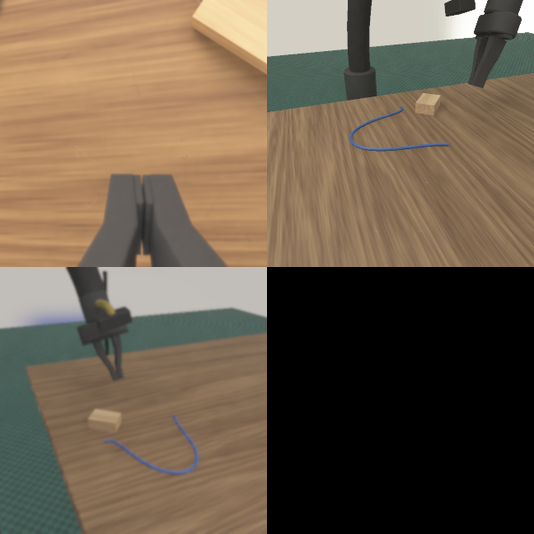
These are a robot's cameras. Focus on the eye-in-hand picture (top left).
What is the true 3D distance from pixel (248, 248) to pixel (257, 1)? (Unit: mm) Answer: 124 millimetres
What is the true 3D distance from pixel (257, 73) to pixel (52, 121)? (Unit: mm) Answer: 115 millimetres
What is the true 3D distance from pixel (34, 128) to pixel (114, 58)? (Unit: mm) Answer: 63 millimetres
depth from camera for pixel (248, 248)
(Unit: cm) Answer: 19.0 centimetres
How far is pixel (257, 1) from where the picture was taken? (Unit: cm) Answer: 15.6 centimetres
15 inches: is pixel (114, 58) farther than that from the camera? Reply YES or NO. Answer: NO
